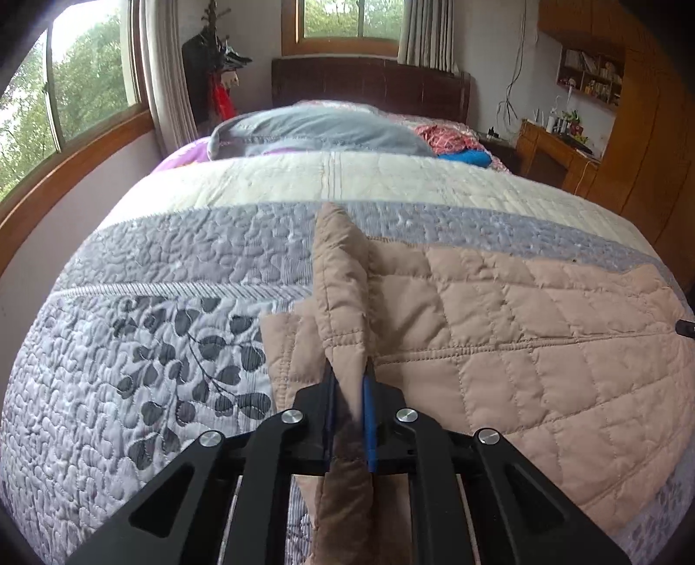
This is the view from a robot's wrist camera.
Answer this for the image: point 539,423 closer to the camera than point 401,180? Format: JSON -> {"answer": true}
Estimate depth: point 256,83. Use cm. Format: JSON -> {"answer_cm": 172.7}
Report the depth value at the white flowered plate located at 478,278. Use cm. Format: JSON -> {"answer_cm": null}
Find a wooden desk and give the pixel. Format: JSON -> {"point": [552, 152]}
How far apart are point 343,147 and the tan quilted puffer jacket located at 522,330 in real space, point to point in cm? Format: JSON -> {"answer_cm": 66.5}
